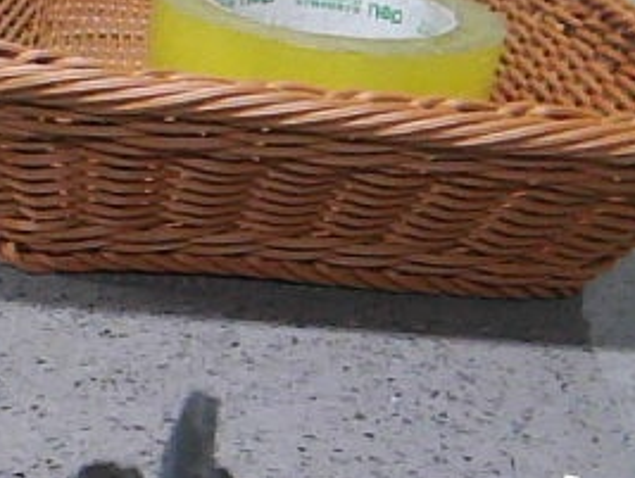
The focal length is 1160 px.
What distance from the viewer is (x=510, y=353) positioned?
1.049 feet

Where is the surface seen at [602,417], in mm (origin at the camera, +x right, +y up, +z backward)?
(69, -44, -298)

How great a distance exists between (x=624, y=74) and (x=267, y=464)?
20.8cm

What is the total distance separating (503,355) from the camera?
1.042ft

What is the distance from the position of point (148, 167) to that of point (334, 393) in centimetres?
7.2

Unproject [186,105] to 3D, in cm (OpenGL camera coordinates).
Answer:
(-3.0, 3.1, -26.8)

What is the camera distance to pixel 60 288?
12.22 inches

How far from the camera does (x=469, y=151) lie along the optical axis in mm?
286

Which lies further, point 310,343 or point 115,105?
point 310,343

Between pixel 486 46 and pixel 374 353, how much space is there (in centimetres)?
10.2

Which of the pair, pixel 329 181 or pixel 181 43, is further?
pixel 181 43

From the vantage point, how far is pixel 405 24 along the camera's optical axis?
1.325 feet

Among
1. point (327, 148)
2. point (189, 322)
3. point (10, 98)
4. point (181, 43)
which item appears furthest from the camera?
point (181, 43)

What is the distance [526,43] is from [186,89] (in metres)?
0.223

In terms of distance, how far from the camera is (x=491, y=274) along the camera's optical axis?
1.106ft

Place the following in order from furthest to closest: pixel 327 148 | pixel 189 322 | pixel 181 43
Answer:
pixel 181 43
pixel 189 322
pixel 327 148

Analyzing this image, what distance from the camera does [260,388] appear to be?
0.282 metres

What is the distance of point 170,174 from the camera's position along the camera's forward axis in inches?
11.45

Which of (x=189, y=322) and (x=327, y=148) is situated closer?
(x=327, y=148)

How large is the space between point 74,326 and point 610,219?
14.3 centimetres

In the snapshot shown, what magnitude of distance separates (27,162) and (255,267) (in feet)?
0.240

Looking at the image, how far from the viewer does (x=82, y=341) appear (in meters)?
0.288

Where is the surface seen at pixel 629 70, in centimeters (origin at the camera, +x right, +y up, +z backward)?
(9.9, 5.4, -39.7)
